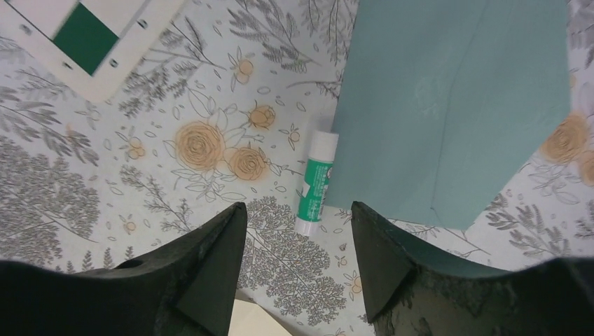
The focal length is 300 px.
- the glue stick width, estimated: 0.7 inches
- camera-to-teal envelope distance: 9.1 inches
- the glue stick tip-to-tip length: 3.2 inches
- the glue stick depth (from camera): 8.8 inches
